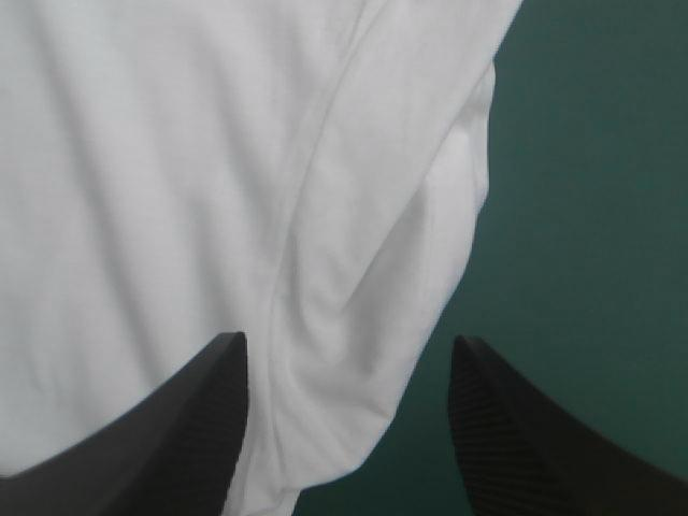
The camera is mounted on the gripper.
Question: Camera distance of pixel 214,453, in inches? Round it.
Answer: 4in.

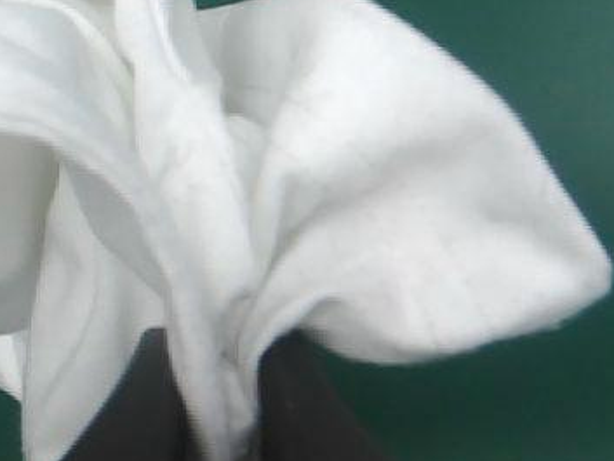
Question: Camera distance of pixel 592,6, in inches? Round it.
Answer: 10in.

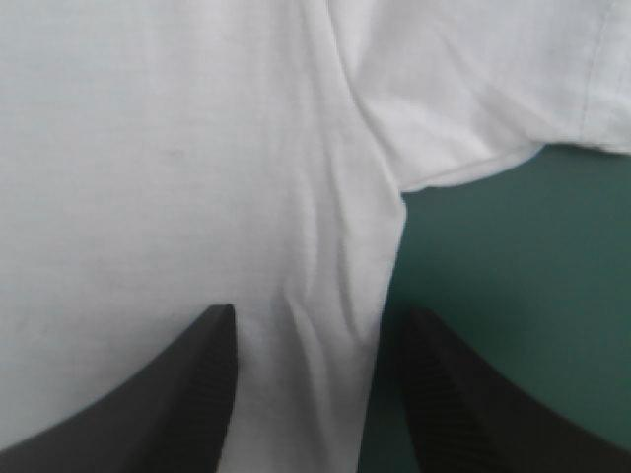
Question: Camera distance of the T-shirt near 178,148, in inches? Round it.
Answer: 5in.

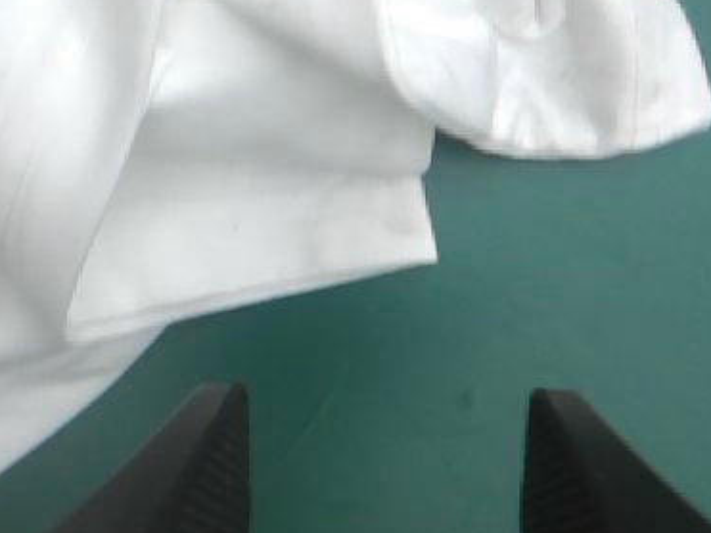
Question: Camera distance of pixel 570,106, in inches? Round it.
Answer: 9in.

